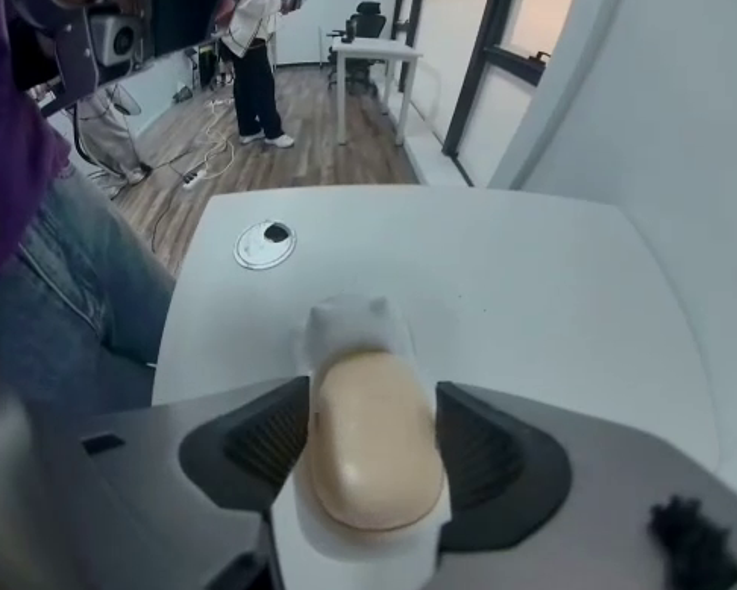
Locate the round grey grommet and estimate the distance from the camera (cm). 263,246, 24.5 centimeters
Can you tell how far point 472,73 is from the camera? 101.2 centimeters
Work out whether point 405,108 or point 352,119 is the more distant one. Point 352,119
